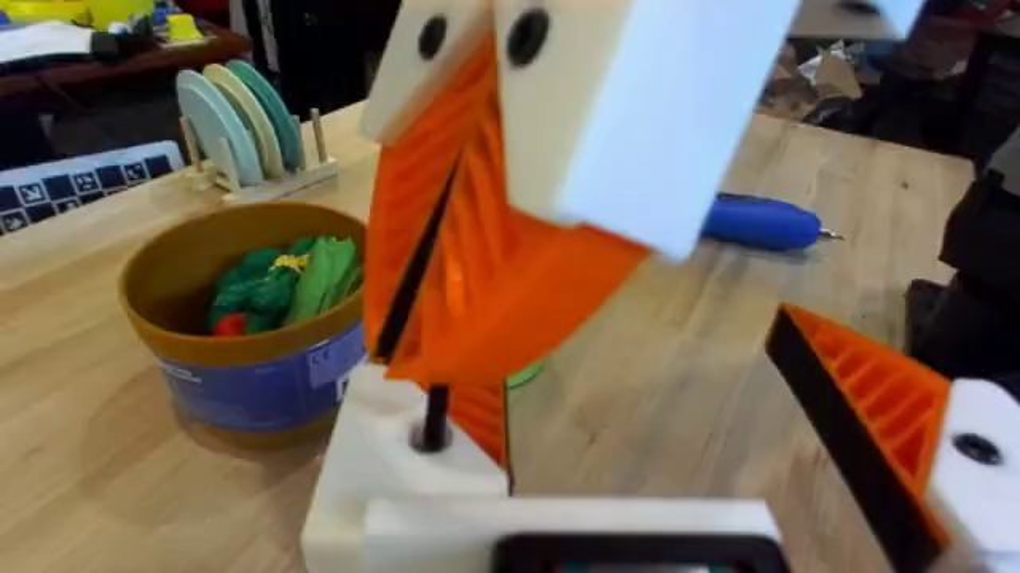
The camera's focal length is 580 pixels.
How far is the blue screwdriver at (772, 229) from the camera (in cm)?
54.4
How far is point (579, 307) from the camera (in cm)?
11.9
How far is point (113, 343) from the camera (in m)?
0.41
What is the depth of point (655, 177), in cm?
10.5
